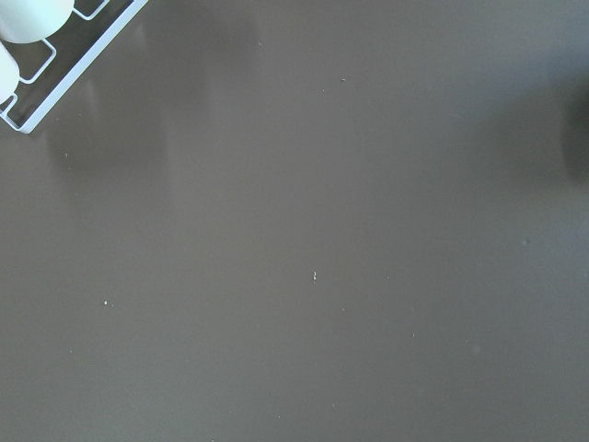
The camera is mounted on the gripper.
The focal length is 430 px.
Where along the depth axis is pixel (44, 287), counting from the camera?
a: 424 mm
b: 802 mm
a

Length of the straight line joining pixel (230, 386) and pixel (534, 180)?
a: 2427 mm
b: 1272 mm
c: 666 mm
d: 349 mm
d

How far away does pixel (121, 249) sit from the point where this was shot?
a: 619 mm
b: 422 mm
b

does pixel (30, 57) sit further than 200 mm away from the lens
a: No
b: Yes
b

